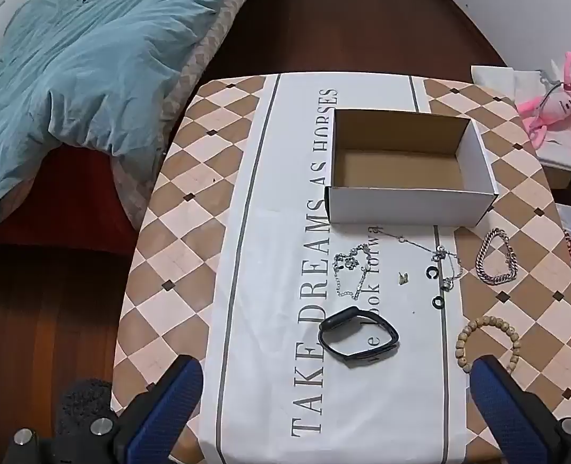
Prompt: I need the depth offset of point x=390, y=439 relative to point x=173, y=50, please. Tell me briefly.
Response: About -27.6 cm.

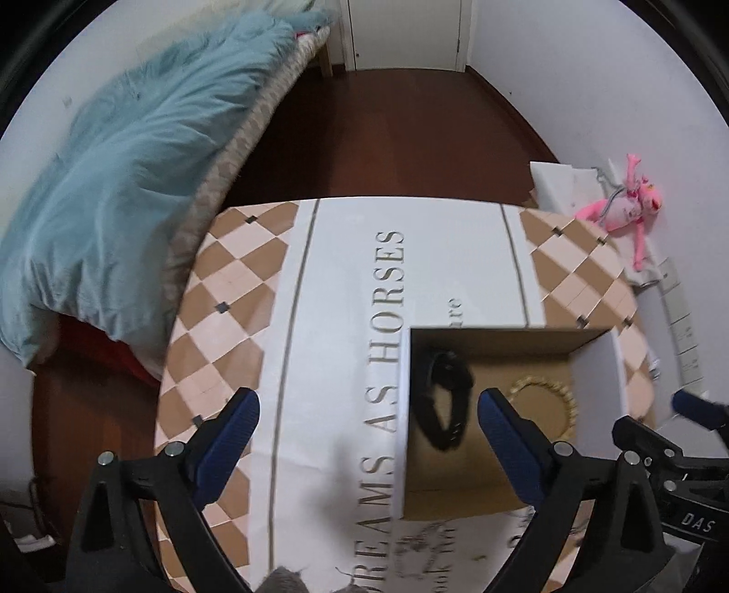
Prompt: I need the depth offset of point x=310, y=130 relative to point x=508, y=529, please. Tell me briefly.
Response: About 98.6 cm.

